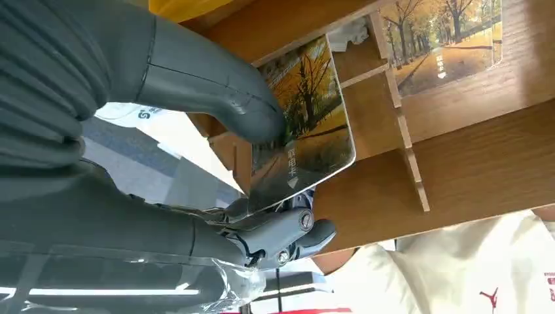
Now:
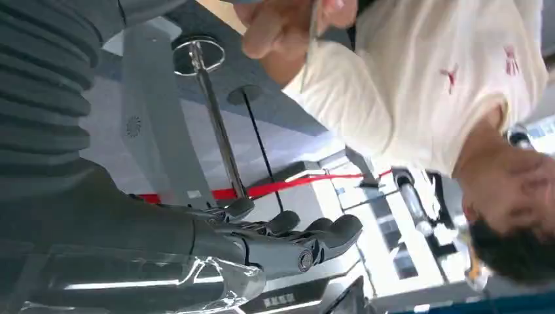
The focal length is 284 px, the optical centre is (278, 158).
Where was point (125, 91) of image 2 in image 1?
[169, 196]
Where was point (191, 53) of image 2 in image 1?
hidden
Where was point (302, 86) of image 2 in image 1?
[342, 280]
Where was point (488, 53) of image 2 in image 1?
[528, 282]
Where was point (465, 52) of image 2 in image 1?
[504, 277]
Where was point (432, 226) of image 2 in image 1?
out of view
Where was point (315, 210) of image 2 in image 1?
out of view
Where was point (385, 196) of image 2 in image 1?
out of view
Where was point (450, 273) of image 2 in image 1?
out of view
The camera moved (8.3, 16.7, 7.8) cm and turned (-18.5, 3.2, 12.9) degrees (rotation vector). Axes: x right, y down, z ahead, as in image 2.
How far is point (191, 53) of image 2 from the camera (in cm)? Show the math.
In image 1: hidden, so can't triangulate
Depth ≈ 162.4 cm
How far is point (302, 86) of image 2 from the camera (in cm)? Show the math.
In image 1: (342, 280)
Lens distortion: small
Without the rotation = (342, 280) rotated by (18.5, -3.2, -12.9) degrees = (335, 168)
Parallax in y = 168 − 86 = 82 px
Pixels from centre = 168 − 158 = 10 px
Depth = (focal length × move down − pixels from centre × move ahead) / parallax = (284 × 16.7 − 10 × 7.8) / 82 = (4742.8 − 78) / 82 = 4664.8 / 82 = 56.9 cm
